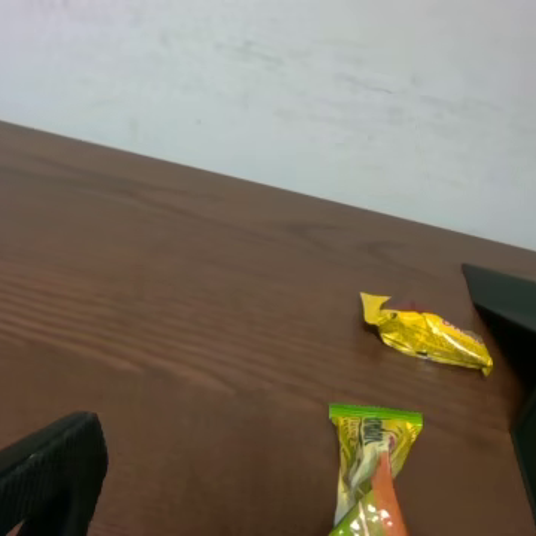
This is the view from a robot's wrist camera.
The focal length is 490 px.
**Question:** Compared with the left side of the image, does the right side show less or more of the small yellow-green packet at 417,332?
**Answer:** more

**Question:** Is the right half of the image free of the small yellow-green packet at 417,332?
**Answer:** no

